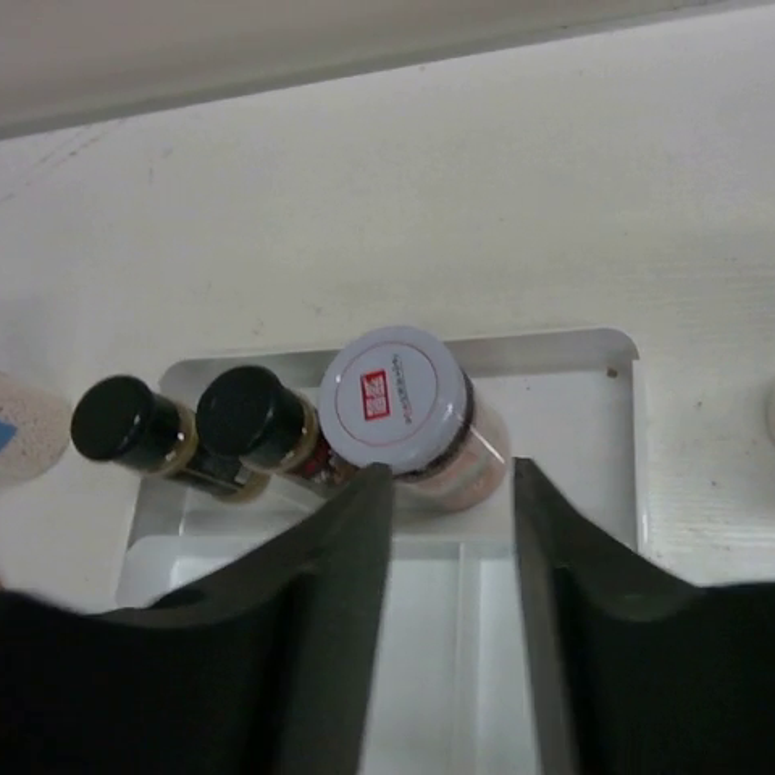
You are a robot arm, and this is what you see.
**Question:** closer to the fingers: the white-lidded jar located at (399, 407) or the black-capped bottle located at (131, 427)
Reply in plain English.
**Answer:** The closer one is the white-lidded jar.

